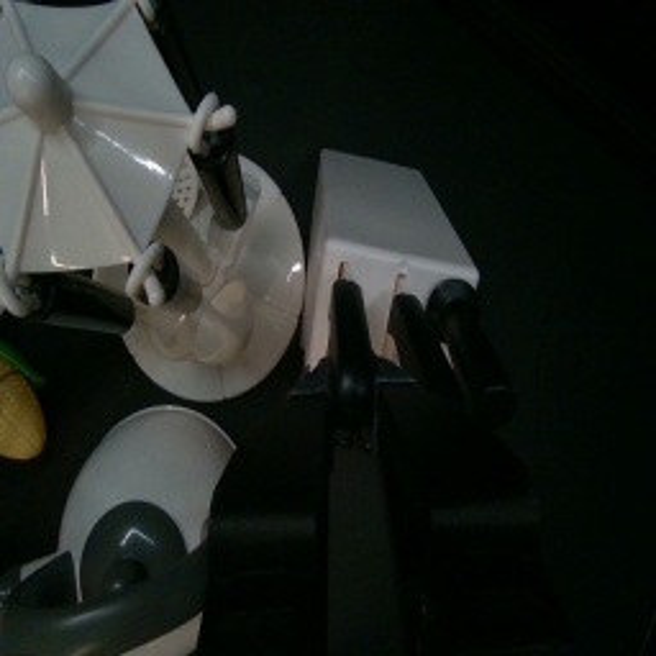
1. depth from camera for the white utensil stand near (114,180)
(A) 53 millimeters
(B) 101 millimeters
B
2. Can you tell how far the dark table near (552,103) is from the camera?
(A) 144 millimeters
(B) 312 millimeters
B
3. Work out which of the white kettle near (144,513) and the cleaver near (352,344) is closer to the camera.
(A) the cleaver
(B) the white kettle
A
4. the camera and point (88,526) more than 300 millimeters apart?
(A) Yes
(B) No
B
